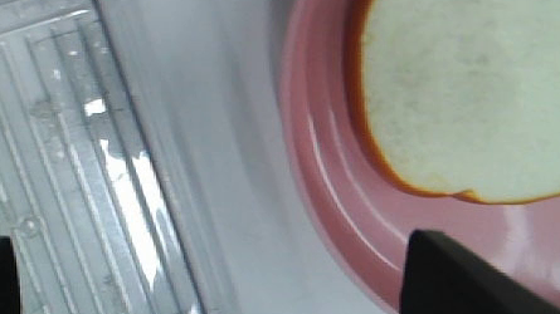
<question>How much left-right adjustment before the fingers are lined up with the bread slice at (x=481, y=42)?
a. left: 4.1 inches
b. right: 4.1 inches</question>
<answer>b</answer>
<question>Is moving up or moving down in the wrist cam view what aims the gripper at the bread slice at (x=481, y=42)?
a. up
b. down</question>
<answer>a</answer>
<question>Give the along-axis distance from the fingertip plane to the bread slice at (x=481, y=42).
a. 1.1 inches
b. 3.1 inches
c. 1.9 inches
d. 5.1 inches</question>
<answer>d</answer>
